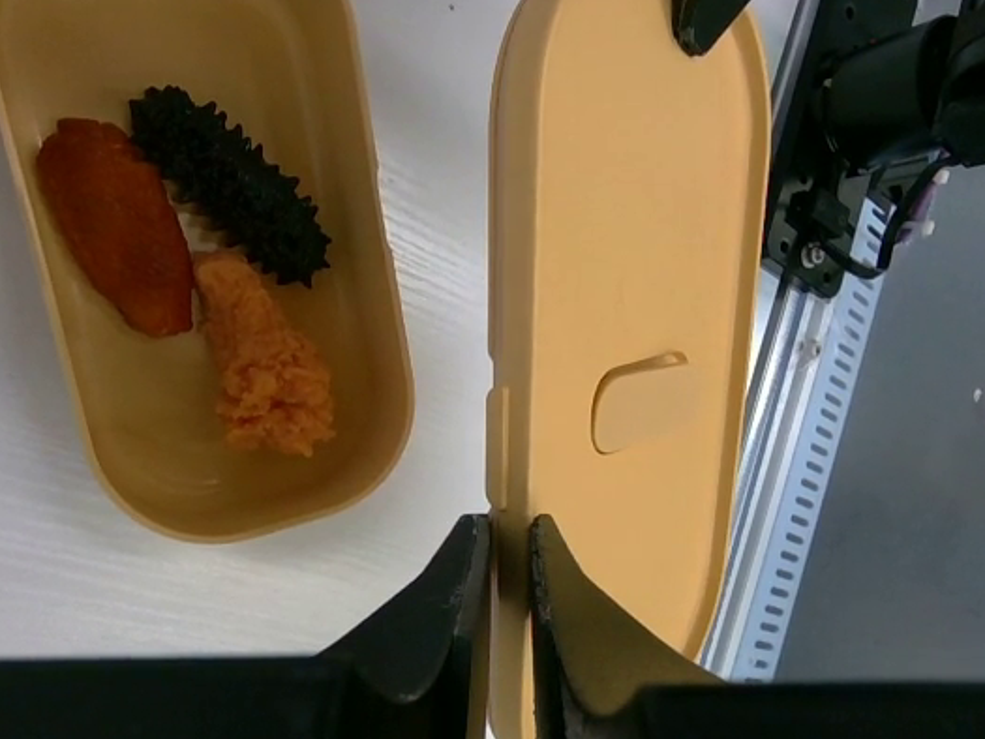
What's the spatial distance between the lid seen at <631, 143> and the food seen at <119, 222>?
~15.6 centimeters
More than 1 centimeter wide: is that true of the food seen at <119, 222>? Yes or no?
yes
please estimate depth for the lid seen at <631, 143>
~15.1 centimeters
